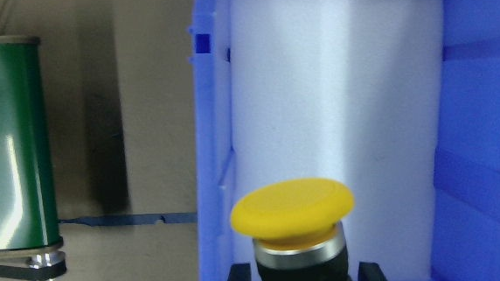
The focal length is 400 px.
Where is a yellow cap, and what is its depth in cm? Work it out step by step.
Position in the image: (295, 211)
Endpoints: (230, 219), (353, 205)
Span in the image = sqrt((353 - 230)^2 + (219 - 205)^2) = 124 px
Real span ≈ 4.1 cm
Depth = focal length * real span / span in the image = 400 * 4.1 / 124 = 13.2 cm
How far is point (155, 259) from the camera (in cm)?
38.0
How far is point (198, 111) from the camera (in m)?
0.22
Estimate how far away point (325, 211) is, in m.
0.13
